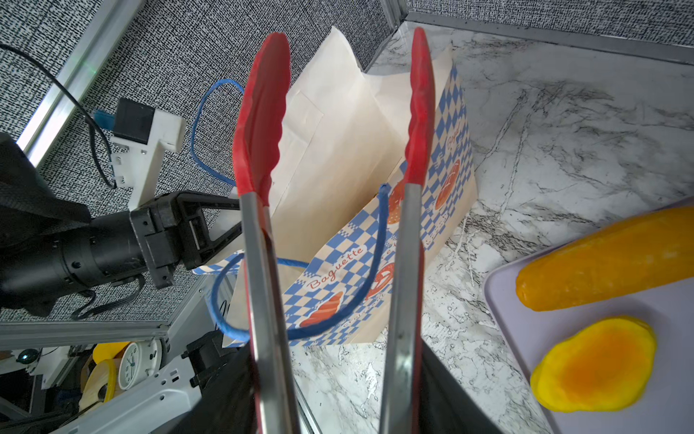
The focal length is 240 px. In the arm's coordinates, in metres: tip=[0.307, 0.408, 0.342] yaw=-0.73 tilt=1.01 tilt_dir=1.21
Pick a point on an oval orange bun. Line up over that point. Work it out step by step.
Oval orange bun: pixel (595, 365)
Going straight down, the gripper lands at: (334, 347)
Error right in the image ≈ 0.142 m
Error up in the image ≈ -0.026 m
Image right, in the arm's axes = (cos(yaw), sin(yaw)) = (cos(-0.73), sin(-0.73)) = (0.745, -0.667)
Image up, in the arm's axes = (-sin(yaw), cos(yaw)) = (0.667, 0.745)
Move = error right × image right + error up × image up = 0.142 × (0.745, -0.667) + (-0.026) × (0.667, 0.745) = (0.088, -0.114) m
New position = tip + move = (0.307, 0.408) + (0.088, -0.114) = (0.395, 0.294) m
Distance to move = √(0.088² + (-0.114)²) = 0.144 m
Lined up before moving (within 0.02 m)? 0.144 ≥ 0.02, so no
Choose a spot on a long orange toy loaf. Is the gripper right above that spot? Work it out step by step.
Long orange toy loaf: pixel (609, 259)
Going straight down, the gripper lands at: (334, 347)
Error right in the image ≈ 0.180 m
Error up in the image ≈ 0.066 m
Image right, in the arm's axes = (cos(yaw), sin(yaw)) = (cos(-0.73), sin(-0.73)) = (0.745, -0.667)
Image up, in the arm's axes = (-sin(yaw), cos(yaw)) = (0.667, 0.745)
Move = error right × image right + error up × image up = 0.180 × (0.745, -0.667) + 0.066 × (0.667, 0.745) = (0.178, -0.071) m
New position = tip + move = (0.307, 0.408) + (0.178, -0.071) = (0.485, 0.337) m
Distance to move = √(0.178² + (-0.071)²) = 0.192 m
Lined up (within 0.02 m)? 0.192 ≥ 0.02, so no
